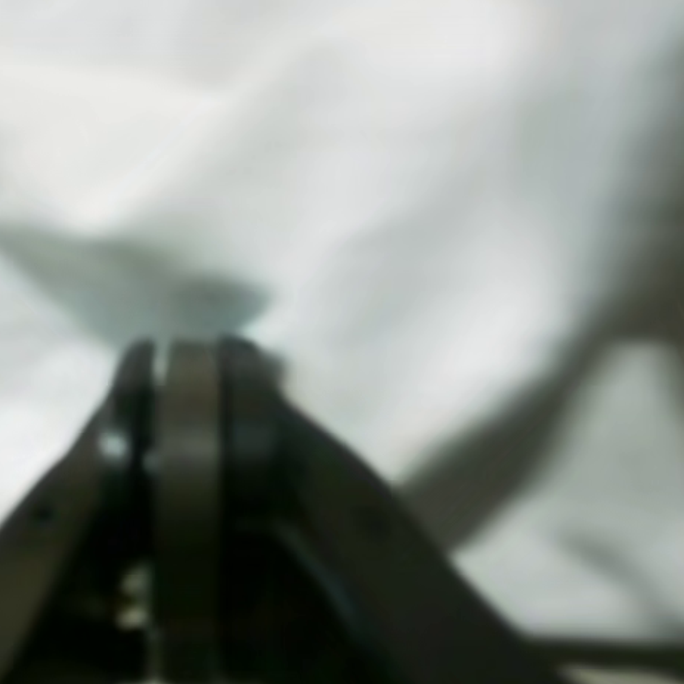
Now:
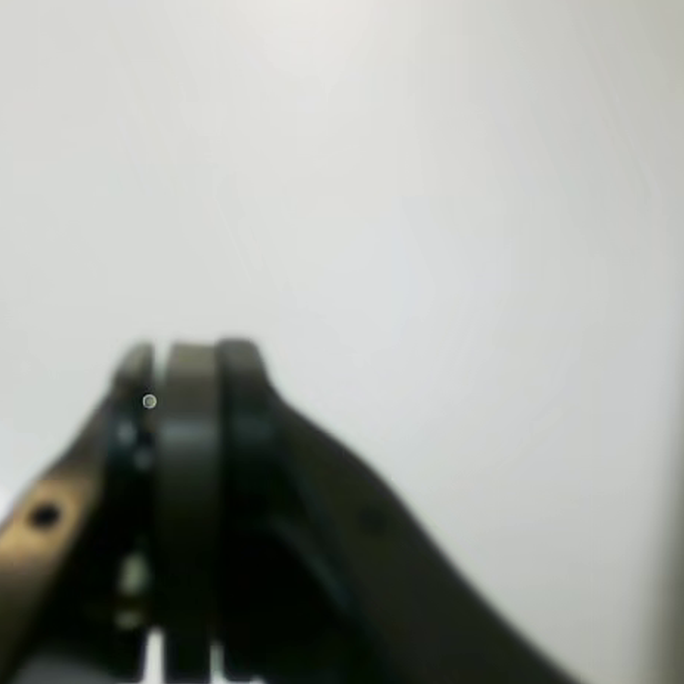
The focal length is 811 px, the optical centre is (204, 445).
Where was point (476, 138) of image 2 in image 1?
out of view
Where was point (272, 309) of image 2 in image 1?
out of view
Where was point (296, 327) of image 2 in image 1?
out of view
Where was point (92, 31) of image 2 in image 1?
out of view
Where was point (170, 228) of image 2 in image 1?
out of view
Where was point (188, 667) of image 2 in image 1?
on the gripper
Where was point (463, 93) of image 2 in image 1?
out of view
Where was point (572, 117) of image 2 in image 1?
out of view
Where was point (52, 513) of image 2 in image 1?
on the gripper
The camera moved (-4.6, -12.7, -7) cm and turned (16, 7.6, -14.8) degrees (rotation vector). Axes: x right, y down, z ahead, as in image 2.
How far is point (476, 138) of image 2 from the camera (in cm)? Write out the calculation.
Match in image 1: out of view, so can't triangulate
Depth ≈ 29.5 cm
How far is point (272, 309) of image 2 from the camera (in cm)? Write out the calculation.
Match in image 1: out of view, so can't triangulate
Depth ≈ 30.1 cm
